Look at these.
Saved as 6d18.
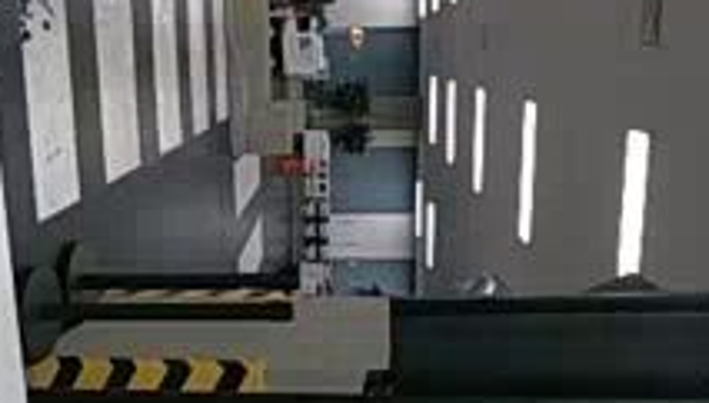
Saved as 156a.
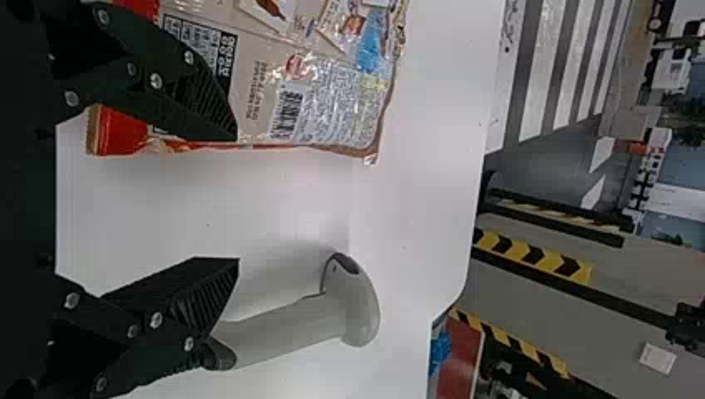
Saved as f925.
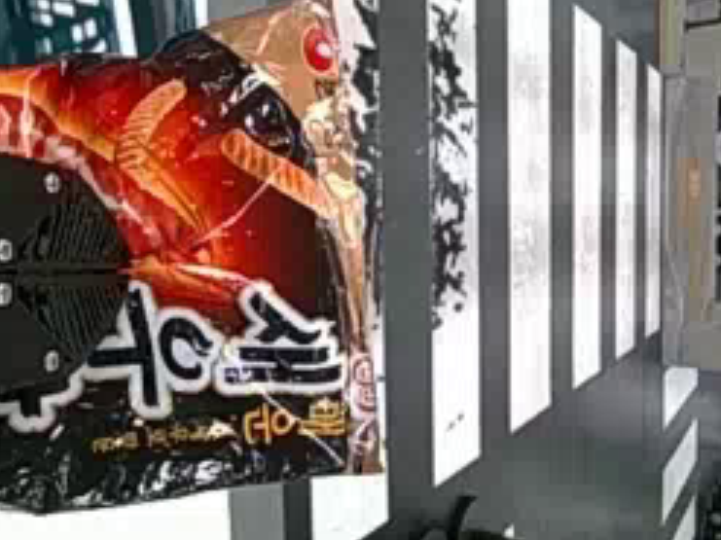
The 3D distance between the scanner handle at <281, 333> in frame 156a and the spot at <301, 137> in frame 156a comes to 15 cm.
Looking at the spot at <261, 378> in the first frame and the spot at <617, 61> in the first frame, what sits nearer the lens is the spot at <261, 378> in the first frame.
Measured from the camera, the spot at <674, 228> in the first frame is 379 cm away.
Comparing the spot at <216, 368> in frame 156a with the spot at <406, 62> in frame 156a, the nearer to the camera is the spot at <216, 368> in frame 156a.
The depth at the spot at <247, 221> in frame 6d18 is 768 cm.
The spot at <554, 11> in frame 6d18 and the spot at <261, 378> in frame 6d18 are 451 cm apart.
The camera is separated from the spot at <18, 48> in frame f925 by 41 cm.
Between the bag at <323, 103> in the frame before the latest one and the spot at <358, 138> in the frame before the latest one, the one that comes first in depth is the bag at <323, 103> in the frame before the latest one.
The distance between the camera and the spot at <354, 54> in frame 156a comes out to 25 cm.
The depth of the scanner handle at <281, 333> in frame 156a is 27 cm.
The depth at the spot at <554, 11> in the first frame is 591 cm.
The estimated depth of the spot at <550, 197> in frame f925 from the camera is 342 cm.
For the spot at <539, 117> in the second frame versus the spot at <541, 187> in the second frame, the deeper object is the spot at <541, 187> in the second frame.
